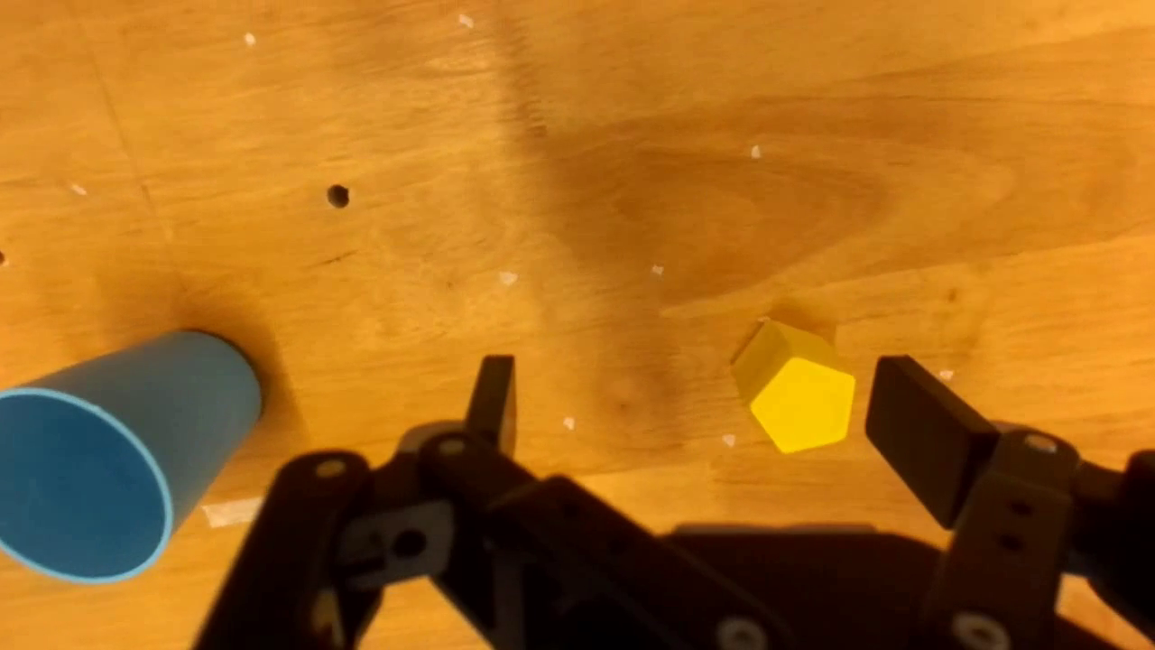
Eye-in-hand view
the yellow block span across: 39 mm
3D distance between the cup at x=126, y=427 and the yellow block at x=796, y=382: 228 mm
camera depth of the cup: 215 mm
